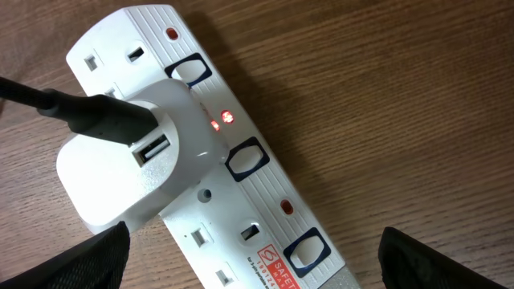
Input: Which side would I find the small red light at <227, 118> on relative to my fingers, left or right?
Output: left
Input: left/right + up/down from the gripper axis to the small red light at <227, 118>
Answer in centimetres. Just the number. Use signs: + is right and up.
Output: (-1.4, 2.7)
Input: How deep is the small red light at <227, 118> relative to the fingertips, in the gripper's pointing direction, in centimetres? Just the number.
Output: 5.5
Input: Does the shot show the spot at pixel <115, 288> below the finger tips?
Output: yes
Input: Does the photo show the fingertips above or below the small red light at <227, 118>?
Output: below
